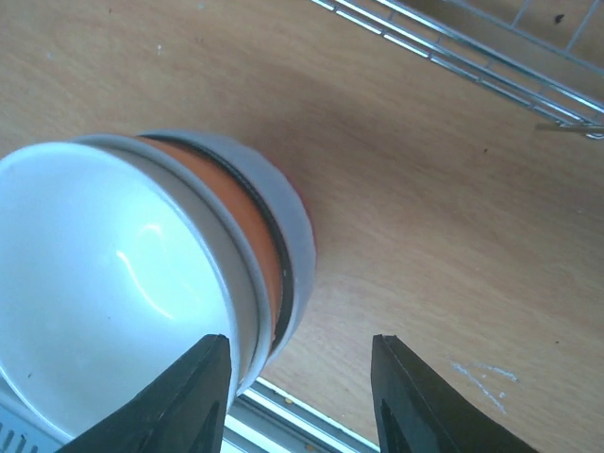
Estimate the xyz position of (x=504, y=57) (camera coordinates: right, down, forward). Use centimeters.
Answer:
(11.8, -9.6, 21.2)

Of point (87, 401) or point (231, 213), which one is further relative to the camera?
point (87, 401)

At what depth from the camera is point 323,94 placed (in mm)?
235

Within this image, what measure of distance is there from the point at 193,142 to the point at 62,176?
0.168ft

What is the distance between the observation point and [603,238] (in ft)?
0.72

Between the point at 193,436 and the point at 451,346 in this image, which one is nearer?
the point at 193,436

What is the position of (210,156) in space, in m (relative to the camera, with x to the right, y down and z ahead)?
(-0.033, -0.025, 0.138)

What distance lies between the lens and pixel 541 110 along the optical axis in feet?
0.72

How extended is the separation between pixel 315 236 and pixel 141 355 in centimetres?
12.2

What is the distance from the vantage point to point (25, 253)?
0.15 m

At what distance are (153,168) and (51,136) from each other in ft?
0.67

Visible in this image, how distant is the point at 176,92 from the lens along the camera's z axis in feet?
0.81

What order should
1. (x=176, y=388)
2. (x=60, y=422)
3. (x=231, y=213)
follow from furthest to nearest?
1. (x=60, y=422)
2. (x=231, y=213)
3. (x=176, y=388)

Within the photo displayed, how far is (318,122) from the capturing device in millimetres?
236

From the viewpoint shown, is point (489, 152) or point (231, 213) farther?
point (489, 152)

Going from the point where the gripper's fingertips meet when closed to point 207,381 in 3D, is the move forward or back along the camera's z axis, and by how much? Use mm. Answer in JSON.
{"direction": "back", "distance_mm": 21}

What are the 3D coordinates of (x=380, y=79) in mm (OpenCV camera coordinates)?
(51, -89, 230)

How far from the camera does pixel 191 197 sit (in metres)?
0.11

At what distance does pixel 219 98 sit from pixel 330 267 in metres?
0.13

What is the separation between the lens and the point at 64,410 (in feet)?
0.48

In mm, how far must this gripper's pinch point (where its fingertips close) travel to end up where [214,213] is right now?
50

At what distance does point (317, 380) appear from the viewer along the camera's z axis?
24.8 cm

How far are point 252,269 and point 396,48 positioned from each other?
0.18 metres

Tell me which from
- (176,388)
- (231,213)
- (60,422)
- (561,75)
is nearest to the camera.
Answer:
(176,388)

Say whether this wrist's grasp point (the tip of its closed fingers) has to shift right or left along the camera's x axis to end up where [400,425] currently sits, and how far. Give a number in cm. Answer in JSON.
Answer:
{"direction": "right", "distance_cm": 2.0}

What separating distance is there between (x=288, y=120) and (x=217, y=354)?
18.3cm

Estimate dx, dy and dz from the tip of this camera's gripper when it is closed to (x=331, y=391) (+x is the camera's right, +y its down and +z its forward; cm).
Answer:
(2.1, 7.8, 15.2)
